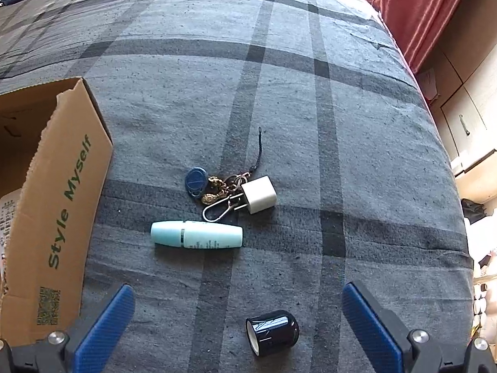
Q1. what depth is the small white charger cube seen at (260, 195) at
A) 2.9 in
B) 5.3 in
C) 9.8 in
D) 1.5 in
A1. C) 9.8 in

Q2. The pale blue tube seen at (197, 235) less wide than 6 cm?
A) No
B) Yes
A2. B) Yes

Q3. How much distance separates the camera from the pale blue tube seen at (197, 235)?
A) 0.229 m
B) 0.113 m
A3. A) 0.229 m

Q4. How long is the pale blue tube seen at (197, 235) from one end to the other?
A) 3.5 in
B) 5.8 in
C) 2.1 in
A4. A) 3.5 in

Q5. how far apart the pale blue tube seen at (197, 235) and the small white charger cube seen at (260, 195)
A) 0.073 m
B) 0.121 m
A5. A) 0.073 m

